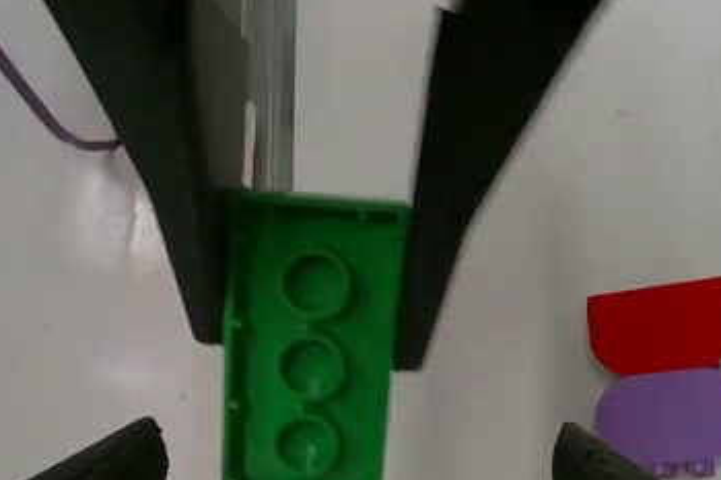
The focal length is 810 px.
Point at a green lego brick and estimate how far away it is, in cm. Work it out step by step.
Location: (314, 262)
Endpoints: (228, 354), (393, 361)
Size in the image = sqrt((393 - 228)^2 + (361 - 354)^2) = 165 px
Actual size: about 3.1 cm
Distance = focal length * actual size / size in the image = 810 * 3.1 / 165 = 15.2 cm
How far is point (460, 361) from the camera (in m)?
0.424
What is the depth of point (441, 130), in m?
0.113
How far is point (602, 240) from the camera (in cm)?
40.0
